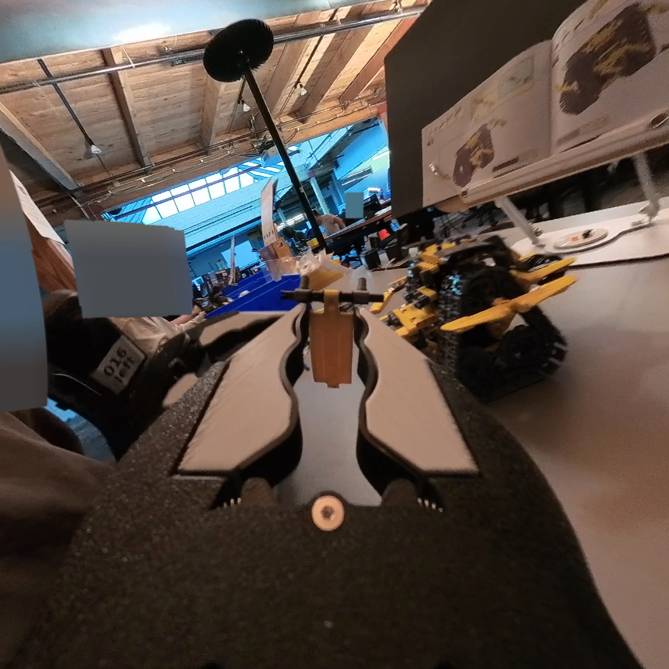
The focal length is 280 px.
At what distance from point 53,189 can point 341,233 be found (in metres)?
5.054

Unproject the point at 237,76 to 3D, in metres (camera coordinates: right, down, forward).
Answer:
(-0.581, -1.544, 1.680)

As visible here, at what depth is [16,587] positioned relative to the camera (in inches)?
6.37

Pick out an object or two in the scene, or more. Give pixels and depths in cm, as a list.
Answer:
- black axle bar (348, 297): 14.9 cm

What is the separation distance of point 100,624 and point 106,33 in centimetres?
290.6

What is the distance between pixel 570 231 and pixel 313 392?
1.656 feet

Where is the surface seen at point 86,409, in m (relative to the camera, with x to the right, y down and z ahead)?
(-0.185, 0.056, 0.209)

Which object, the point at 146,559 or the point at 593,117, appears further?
the point at 593,117

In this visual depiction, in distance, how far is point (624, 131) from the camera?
274mm

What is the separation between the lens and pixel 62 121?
356.9 cm

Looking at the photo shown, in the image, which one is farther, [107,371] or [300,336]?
[107,371]

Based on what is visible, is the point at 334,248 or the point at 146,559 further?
the point at 334,248

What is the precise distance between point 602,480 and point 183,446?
0.218m

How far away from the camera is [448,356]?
0.788 ft

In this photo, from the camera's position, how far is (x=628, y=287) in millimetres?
295

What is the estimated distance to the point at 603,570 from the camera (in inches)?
5.11

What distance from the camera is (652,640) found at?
10.9cm

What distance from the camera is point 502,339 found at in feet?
0.806
